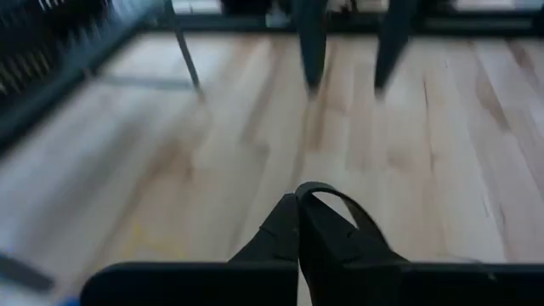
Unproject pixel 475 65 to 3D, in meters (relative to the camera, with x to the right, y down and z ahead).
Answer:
(0.291, -0.132, 0.394)

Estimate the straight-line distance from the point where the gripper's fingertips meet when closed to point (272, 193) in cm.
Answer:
17.5

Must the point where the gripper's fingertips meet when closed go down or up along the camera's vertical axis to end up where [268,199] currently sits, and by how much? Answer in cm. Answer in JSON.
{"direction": "down", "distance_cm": 2.5}

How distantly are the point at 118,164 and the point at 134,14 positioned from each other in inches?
6.78

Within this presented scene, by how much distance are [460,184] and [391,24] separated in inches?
8.59

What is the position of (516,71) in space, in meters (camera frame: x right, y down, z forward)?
(0.332, -0.115, 0.374)

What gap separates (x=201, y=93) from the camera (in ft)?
1.370

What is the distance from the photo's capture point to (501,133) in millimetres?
304

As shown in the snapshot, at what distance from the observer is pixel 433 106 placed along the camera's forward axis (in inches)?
13.56

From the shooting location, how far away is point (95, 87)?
461 millimetres

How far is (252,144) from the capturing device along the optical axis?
33.3cm

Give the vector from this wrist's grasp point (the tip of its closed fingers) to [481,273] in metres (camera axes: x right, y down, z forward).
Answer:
(0.017, -0.004, -0.074)

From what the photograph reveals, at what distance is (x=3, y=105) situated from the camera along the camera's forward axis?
185 mm

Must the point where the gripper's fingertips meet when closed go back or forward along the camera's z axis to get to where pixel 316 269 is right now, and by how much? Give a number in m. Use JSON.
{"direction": "back", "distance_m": 0.031}

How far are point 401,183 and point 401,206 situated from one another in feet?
0.090

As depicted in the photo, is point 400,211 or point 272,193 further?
point 272,193

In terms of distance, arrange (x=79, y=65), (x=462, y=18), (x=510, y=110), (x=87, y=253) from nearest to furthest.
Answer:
(x=79, y=65)
(x=87, y=253)
(x=510, y=110)
(x=462, y=18)

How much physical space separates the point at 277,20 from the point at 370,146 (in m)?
0.332

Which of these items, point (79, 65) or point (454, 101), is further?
point (454, 101)

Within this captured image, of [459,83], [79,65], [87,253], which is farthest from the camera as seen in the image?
[459,83]

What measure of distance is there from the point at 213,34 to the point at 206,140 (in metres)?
0.305

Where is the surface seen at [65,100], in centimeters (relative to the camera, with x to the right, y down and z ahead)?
(-34.0, -9.0, 44.4)

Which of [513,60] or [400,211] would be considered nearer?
[400,211]

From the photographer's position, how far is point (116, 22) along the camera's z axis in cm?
27.9

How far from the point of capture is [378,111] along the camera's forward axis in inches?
13.70

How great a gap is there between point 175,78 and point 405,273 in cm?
47.5

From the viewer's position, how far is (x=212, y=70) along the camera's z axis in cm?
45.8
